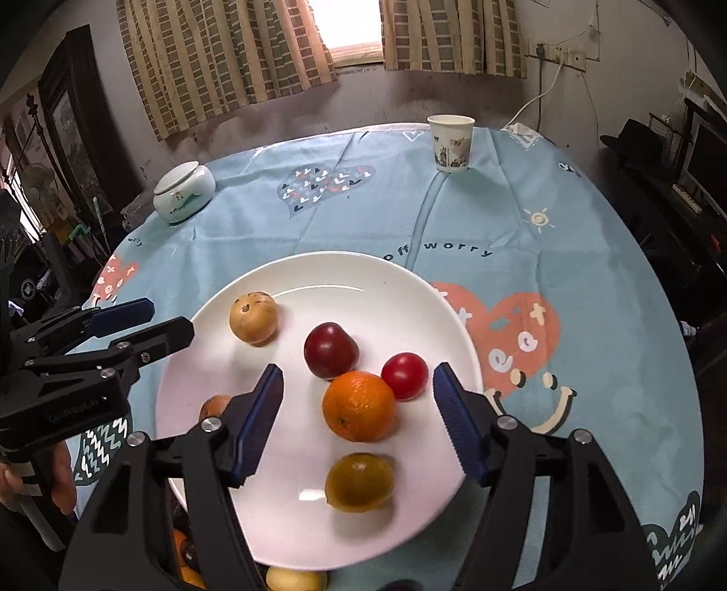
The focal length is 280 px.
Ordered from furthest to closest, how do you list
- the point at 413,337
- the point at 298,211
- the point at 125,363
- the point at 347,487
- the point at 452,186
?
the point at 298,211, the point at 452,186, the point at 413,337, the point at 347,487, the point at 125,363

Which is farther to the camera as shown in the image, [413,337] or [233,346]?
[233,346]

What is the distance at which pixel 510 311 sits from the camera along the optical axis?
0.219 meters

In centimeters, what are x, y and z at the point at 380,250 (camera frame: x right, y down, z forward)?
(2.2, -5.0, 29.6)

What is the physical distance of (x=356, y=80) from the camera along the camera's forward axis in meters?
0.787

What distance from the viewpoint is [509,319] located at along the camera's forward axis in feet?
0.704

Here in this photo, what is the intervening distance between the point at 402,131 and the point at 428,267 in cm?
39.2

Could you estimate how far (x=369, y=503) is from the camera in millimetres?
123

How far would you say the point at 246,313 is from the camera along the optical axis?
0.222 m

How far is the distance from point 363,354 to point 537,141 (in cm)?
52.7

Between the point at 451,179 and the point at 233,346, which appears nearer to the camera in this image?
the point at 233,346

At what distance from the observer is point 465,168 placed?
1.240 ft

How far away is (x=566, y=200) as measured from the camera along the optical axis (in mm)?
281

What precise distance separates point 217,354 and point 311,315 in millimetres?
98

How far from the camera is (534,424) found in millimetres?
157

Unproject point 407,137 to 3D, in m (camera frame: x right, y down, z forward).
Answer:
(0.093, -0.310, 0.476)

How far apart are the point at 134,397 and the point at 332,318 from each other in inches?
9.88
